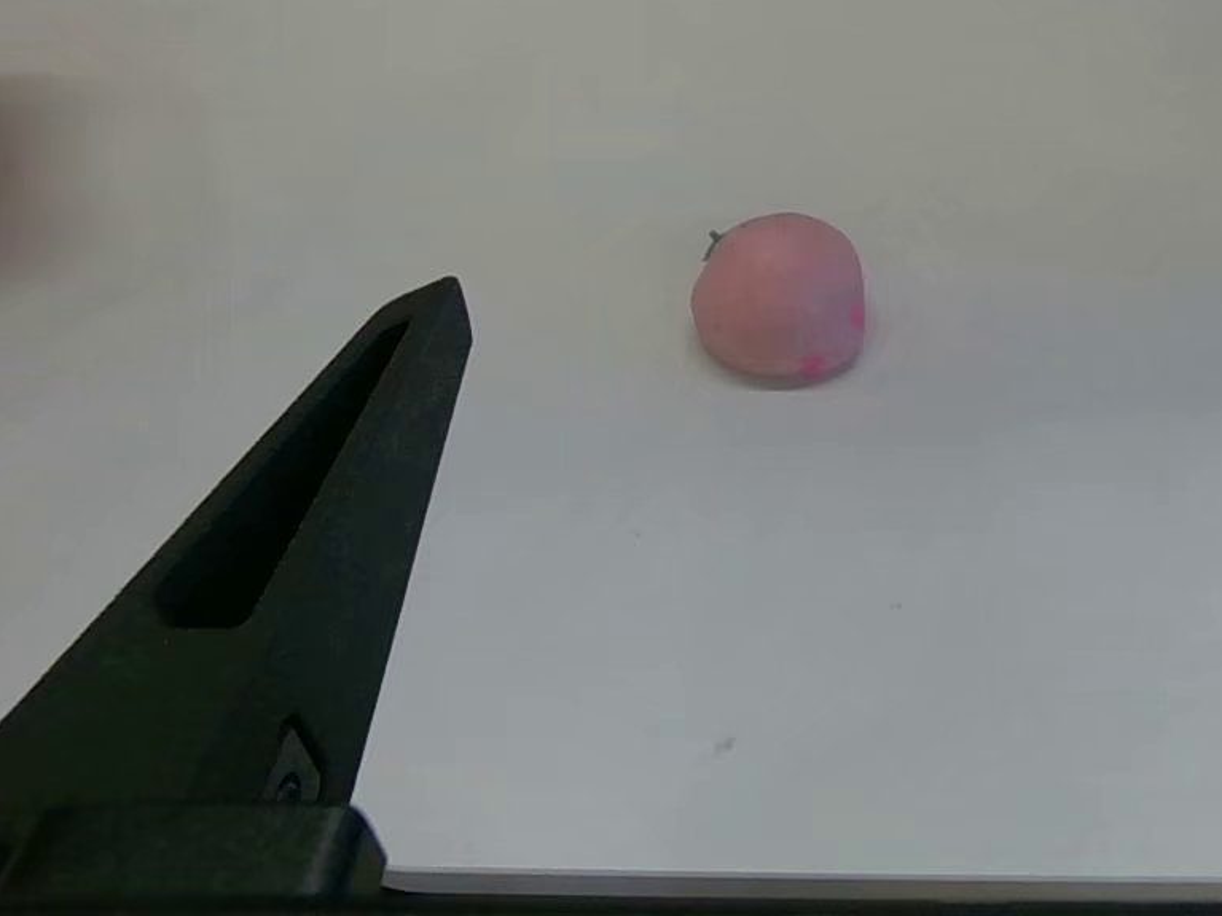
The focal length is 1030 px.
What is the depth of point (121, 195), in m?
0.463
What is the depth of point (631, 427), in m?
0.357
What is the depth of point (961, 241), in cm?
42.5
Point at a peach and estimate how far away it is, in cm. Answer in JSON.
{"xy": [779, 298], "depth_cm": 34.0}
